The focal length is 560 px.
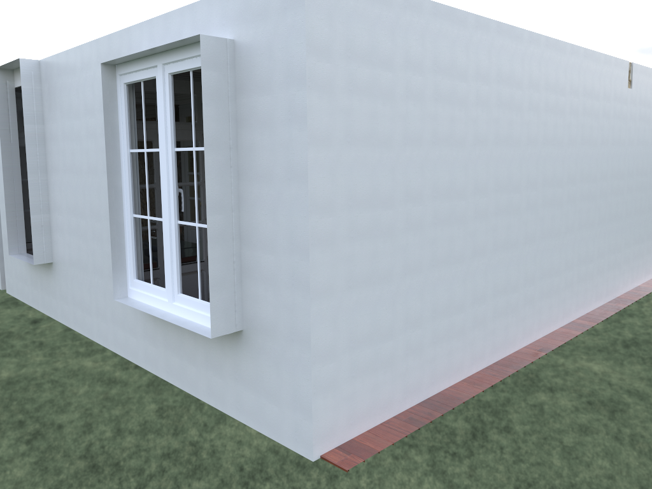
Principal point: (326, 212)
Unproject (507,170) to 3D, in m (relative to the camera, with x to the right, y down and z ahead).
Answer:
(1.62, -0.38, 5.04)

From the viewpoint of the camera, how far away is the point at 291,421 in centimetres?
365

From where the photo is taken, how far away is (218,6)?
3842 mm

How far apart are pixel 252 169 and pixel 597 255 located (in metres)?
4.85

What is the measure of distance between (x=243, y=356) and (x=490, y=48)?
317 cm

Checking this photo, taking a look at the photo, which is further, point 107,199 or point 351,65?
point 107,199

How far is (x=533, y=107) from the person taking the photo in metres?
5.32

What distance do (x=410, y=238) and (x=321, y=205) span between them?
0.94m

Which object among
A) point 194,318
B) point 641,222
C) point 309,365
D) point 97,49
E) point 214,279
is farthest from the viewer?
point 641,222

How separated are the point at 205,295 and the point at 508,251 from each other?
3.31 meters

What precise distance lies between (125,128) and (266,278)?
1996 millimetres

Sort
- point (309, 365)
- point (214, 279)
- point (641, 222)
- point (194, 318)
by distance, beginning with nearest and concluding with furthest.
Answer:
point (309, 365), point (214, 279), point (194, 318), point (641, 222)

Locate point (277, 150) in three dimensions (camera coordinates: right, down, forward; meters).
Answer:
(-0.30, -0.39, 3.52)

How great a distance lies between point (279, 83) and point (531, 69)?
289cm

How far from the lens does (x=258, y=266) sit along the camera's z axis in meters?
3.77

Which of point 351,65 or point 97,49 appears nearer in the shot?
point 351,65

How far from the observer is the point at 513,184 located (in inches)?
202

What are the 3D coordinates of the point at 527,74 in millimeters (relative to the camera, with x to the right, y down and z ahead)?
(1856, -1273, 5193)

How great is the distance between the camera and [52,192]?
6418mm

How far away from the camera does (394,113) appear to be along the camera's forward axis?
12.7 feet

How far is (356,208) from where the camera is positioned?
12.0 feet

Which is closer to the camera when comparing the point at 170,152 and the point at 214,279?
the point at 214,279

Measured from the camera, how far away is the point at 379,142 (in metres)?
3.78
